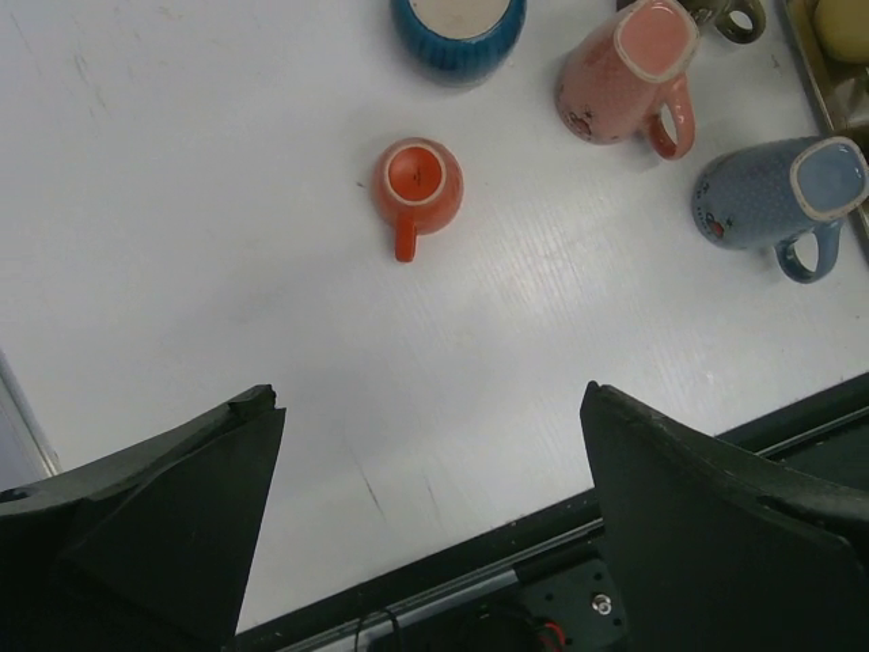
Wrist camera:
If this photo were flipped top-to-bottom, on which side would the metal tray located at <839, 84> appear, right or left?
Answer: right
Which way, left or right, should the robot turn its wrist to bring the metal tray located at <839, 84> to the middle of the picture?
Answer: right
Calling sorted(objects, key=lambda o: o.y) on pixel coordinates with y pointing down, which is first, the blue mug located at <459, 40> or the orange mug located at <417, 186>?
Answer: the blue mug
